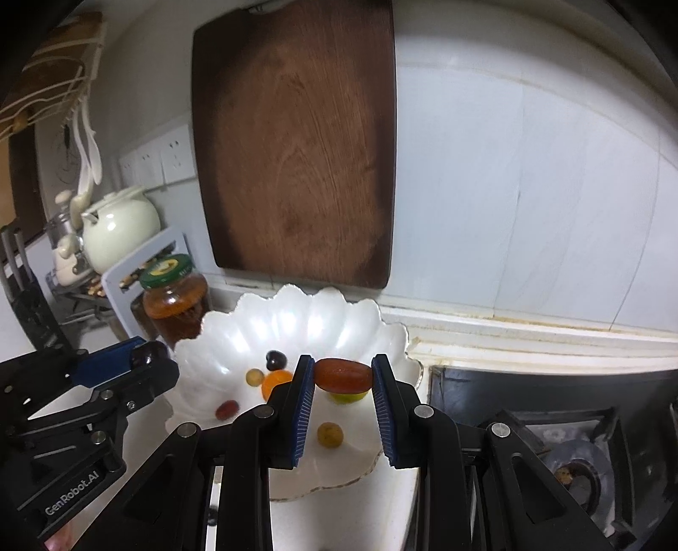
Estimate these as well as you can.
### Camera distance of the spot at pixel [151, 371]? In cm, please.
Its depth is about 10.2cm.

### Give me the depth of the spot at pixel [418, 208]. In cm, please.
28.2cm or so.

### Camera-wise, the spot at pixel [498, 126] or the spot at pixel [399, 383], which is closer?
The nearer one is the spot at pixel [399, 383].

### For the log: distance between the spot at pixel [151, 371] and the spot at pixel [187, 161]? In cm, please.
Estimated: 35.3cm.

